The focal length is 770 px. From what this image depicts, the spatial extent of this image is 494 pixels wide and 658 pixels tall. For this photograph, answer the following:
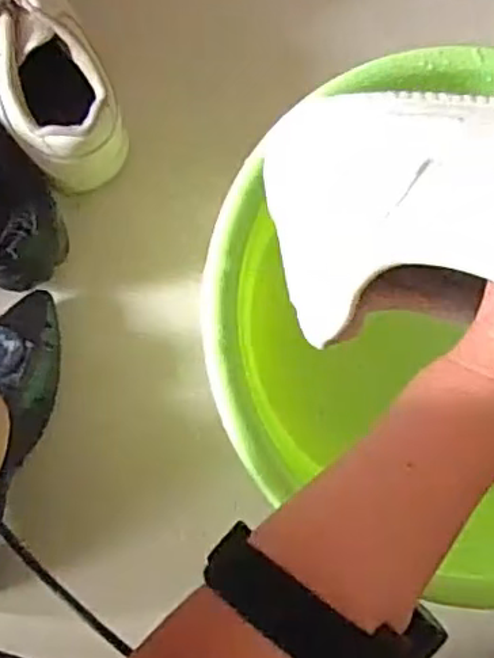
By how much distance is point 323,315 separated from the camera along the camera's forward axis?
0.315 meters

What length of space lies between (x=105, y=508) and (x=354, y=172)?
395 mm

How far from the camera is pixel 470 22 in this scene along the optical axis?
679mm

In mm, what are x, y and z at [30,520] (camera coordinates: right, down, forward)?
(-161, 142, 579)

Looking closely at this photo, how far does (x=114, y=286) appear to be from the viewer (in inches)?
24.84

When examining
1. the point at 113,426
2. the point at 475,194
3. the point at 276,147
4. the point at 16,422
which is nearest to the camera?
the point at 475,194

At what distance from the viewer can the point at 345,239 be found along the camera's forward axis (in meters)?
0.304

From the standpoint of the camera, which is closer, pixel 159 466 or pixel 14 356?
pixel 14 356

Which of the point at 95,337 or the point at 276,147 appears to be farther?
the point at 95,337

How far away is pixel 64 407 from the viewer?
0.596 meters

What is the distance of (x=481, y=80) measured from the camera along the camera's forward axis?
0.520 meters

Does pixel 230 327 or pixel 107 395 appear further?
pixel 107 395

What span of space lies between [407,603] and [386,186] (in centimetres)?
15.8

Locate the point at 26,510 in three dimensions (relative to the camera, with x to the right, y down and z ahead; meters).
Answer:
(-0.164, 0.134, 0.577)

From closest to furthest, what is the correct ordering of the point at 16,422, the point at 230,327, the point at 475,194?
the point at 475,194 → the point at 230,327 → the point at 16,422

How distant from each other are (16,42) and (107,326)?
225mm

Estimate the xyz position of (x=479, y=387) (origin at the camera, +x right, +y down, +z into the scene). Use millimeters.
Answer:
(88, 22, 299)

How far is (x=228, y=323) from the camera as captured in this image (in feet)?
1.593

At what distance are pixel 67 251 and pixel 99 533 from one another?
22.0 cm

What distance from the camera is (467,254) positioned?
28.3cm

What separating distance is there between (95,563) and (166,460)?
3.69 inches

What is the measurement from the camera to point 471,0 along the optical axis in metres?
0.672

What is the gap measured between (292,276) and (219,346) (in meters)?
0.159
